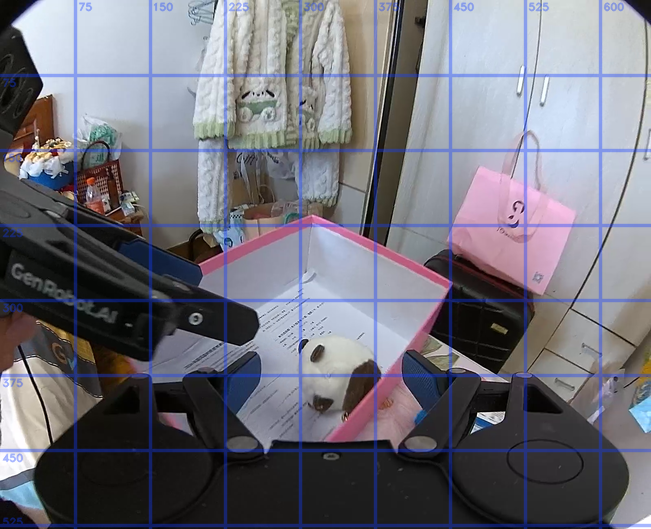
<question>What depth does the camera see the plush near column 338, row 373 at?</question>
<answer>about 0.248m</answer>
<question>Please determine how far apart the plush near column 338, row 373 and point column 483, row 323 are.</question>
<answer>about 0.642m</answer>
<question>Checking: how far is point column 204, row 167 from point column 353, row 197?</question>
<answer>about 0.620m</answer>
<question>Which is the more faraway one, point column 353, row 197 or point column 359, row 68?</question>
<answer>point column 353, row 197</answer>
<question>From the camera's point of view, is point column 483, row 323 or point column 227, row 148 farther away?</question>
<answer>point column 227, row 148</answer>
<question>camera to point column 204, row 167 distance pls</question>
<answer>about 0.862m</answer>
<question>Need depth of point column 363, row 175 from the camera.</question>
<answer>about 1.150m</answer>
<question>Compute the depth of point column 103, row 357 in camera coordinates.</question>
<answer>about 0.891m</answer>
